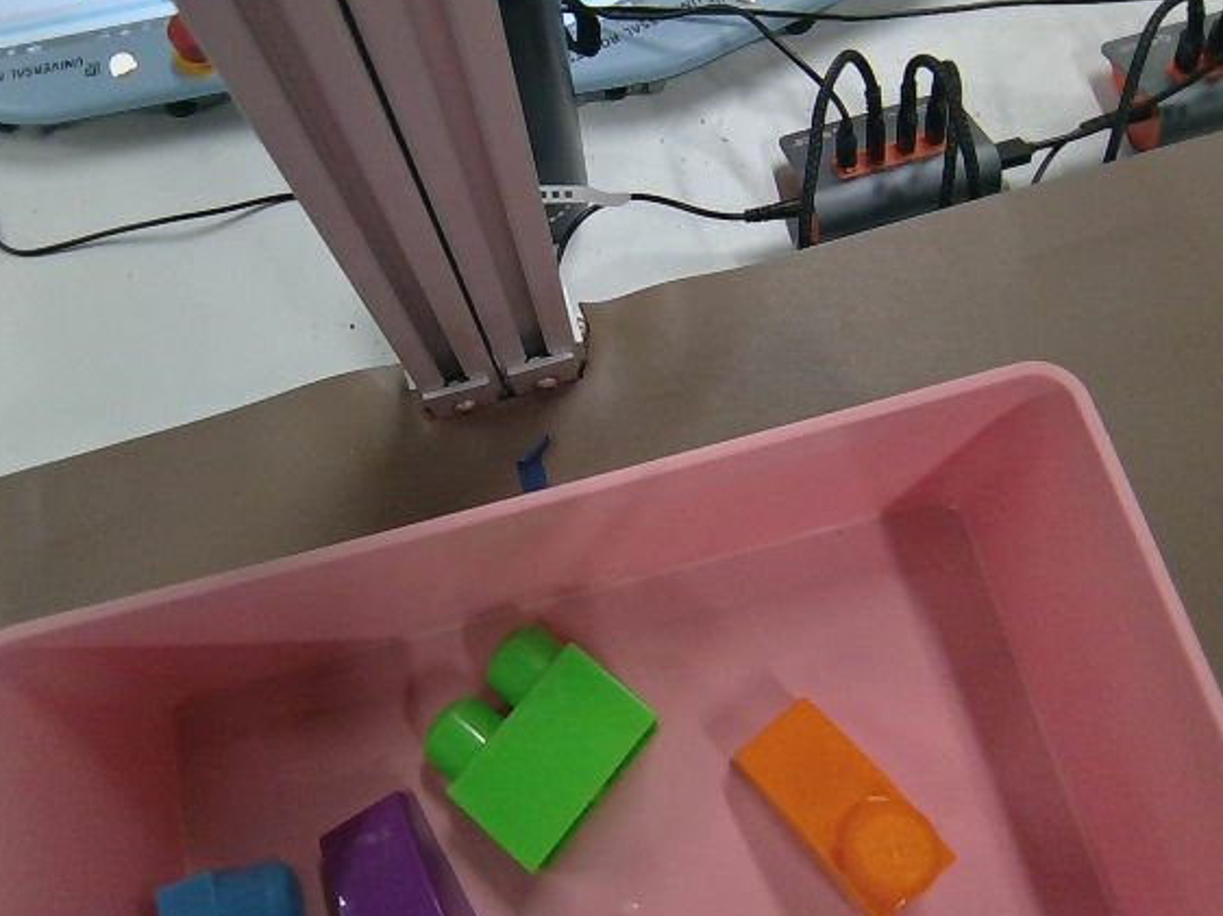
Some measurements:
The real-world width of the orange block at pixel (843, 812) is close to 3 cm.
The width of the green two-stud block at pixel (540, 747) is 7 cm.
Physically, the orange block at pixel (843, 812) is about 7 cm in length.
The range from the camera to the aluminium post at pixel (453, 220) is 29 cm.
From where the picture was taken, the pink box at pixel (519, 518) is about 29 cm away.
